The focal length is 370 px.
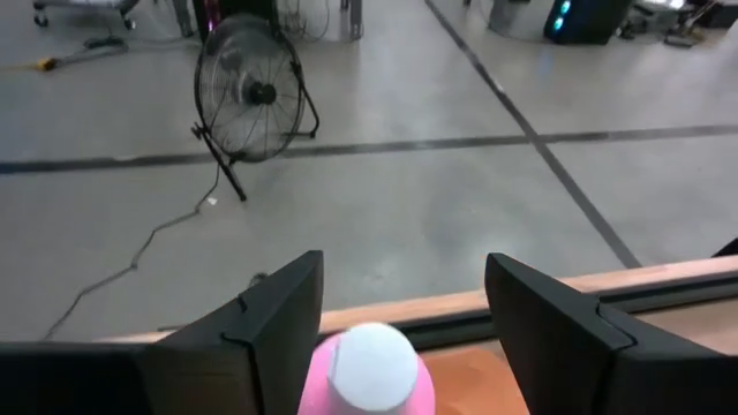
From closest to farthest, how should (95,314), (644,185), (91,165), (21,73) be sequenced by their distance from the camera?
1. (95,314)
2. (91,165)
3. (644,185)
4. (21,73)

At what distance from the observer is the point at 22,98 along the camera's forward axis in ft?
6.229

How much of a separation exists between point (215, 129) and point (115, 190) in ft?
1.845

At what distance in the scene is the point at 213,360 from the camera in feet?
0.163

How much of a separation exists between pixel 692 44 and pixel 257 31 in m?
3.580

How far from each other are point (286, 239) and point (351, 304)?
371 mm

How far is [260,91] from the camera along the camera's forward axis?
1453mm

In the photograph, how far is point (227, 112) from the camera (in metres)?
1.376

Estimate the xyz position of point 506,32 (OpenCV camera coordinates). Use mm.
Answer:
(1085, -1423, 2971)

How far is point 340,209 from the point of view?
1.557 meters

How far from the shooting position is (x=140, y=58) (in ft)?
7.450

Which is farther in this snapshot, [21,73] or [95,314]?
[21,73]

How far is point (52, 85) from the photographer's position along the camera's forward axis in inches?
78.78

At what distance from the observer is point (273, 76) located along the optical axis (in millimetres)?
1521

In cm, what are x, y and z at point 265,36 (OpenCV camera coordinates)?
(-41.7, -68.9, 146.8)

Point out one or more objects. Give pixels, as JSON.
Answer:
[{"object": "white-capped pink bottle", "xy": [370, 369]}]

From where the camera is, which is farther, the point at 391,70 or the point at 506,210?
the point at 391,70

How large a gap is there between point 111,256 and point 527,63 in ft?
8.870
